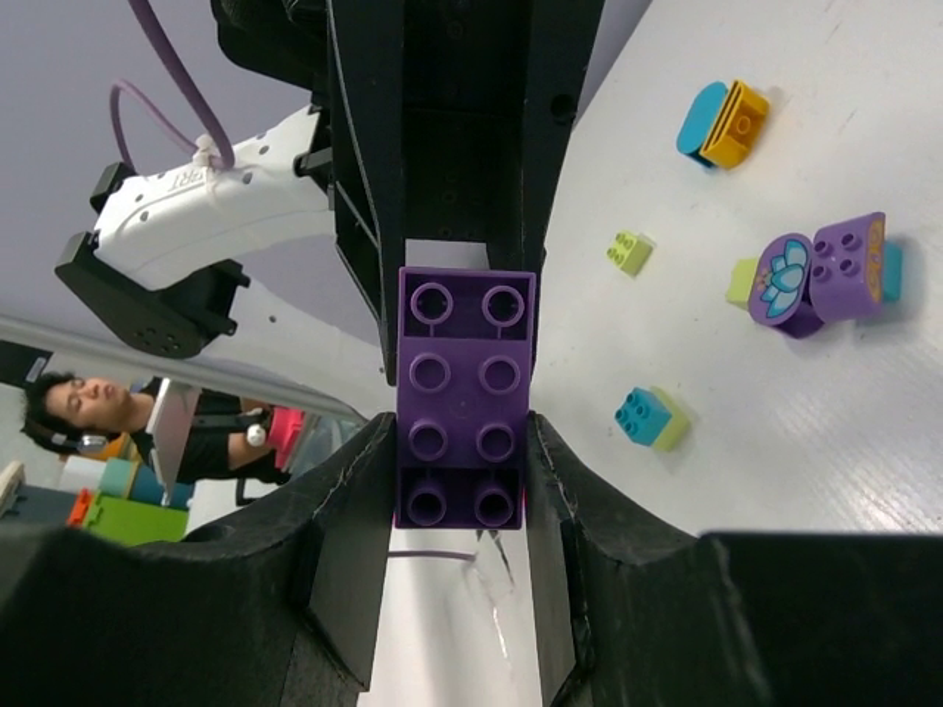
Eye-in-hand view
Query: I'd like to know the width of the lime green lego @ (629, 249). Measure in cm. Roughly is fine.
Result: roughly 4 cm
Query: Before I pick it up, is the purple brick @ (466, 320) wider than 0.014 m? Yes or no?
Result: Yes
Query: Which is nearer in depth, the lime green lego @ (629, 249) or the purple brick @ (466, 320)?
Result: I'd say the purple brick.
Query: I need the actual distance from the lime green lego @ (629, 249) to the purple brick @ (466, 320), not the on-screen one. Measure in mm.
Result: roughly 433 mm
